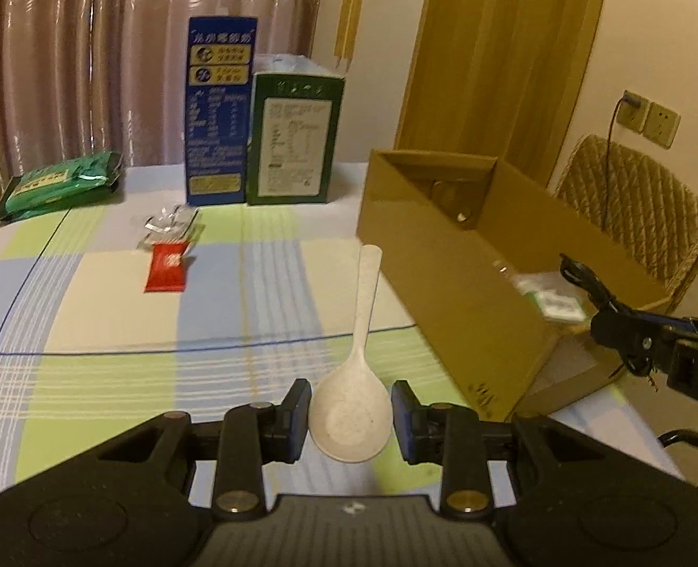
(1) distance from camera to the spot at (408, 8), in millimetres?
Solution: Approximately 663 millimetres
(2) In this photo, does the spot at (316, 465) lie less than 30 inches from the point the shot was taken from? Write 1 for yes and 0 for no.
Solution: 1
